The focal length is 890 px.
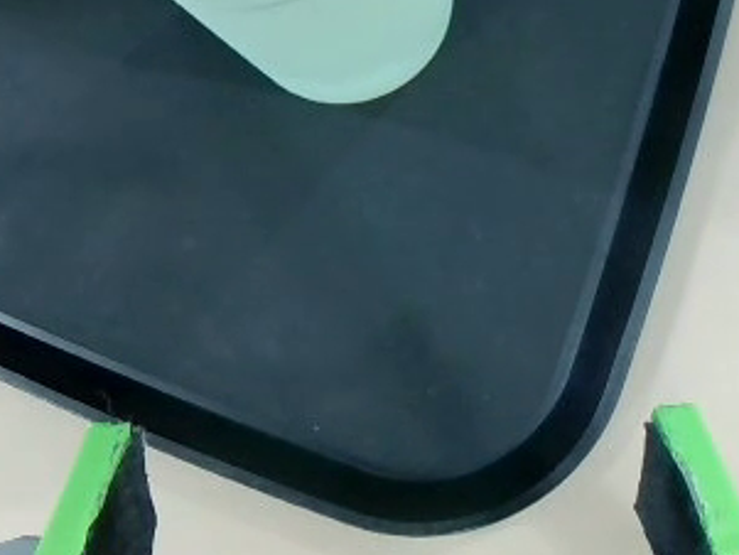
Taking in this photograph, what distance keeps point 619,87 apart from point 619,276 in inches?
2.20

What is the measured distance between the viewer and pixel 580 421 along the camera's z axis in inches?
9.35

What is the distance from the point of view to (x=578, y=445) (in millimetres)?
234

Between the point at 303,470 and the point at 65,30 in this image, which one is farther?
the point at 65,30

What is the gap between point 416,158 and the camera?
0.839 feet

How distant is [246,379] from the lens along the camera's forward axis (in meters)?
0.26

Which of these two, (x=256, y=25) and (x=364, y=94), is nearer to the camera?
(x=256, y=25)

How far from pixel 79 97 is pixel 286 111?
69mm

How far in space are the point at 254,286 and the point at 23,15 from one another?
12.2 centimetres

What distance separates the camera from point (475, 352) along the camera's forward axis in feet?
0.82

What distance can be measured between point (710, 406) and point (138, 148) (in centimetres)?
18.8

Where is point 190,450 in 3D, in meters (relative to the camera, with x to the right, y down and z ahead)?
(-0.051, 0.050, 0.249)

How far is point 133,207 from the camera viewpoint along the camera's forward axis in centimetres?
26.6

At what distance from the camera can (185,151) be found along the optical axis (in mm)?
265

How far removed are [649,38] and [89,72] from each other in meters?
0.17

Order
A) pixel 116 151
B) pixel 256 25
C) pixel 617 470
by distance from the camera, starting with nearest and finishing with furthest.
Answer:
pixel 256 25
pixel 617 470
pixel 116 151

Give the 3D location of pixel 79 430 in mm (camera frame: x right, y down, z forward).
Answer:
(-91, 50, 269)

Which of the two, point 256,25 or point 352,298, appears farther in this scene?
point 352,298

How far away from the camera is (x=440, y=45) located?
10.07 inches

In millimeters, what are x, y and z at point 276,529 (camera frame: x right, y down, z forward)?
(-28, 76, 259)

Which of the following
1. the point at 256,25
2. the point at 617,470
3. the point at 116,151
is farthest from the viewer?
the point at 116,151

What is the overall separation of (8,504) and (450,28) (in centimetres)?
20.7

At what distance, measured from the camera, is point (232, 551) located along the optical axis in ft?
0.85
